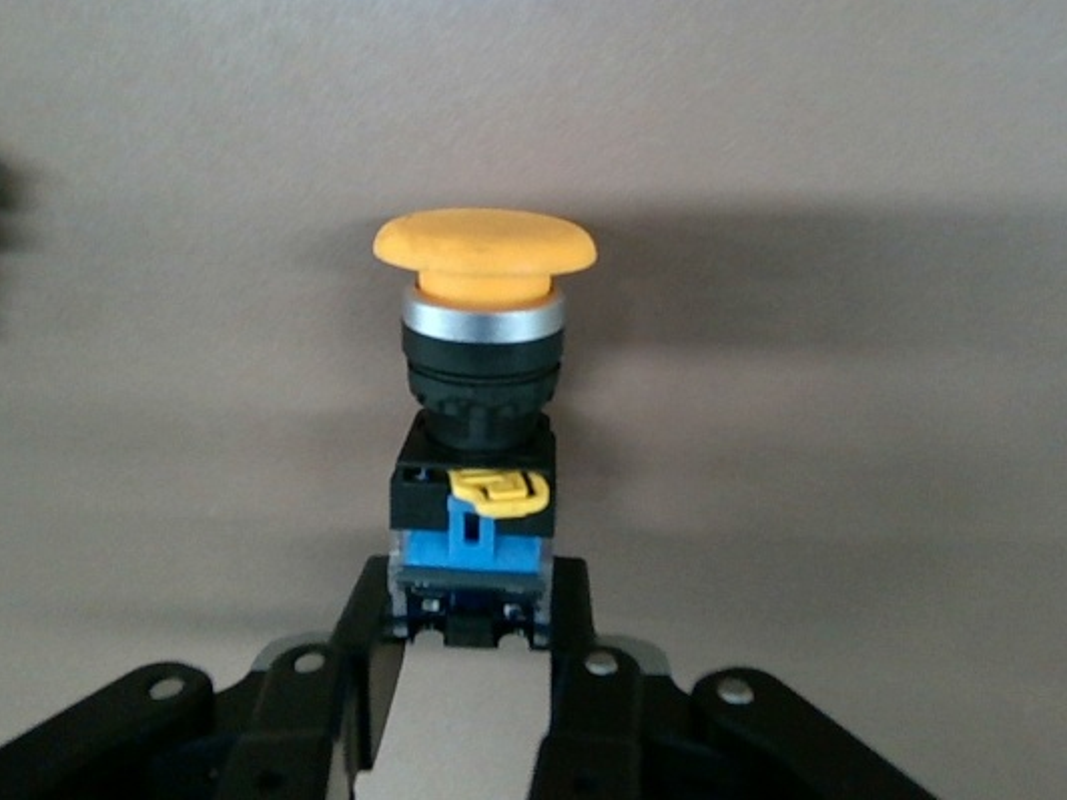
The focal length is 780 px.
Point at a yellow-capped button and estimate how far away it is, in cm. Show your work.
Pixel: (492, 259)
Edge pixels: (382, 259), (594, 259)
Apparent span = 594 − 382 = 212 px
Physical span ≈ 3.7 cm
Depth = focal length × physical span ÷ apparent span = 780 × 3.7 ÷ 212 = 13.6 cm
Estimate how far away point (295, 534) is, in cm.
17.8
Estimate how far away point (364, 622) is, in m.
0.13
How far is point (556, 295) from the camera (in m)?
0.14
